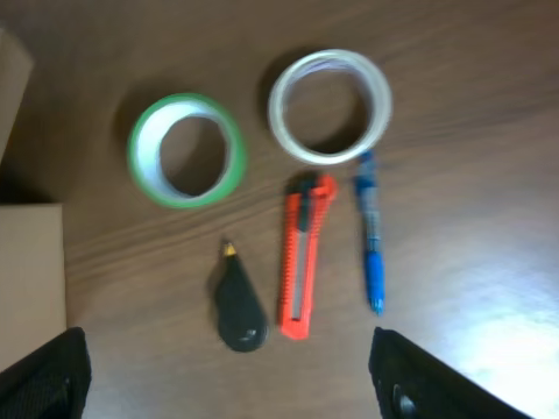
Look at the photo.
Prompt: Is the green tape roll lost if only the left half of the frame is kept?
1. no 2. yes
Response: 1. no

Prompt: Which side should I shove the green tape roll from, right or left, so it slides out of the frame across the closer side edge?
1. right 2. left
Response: 1. right

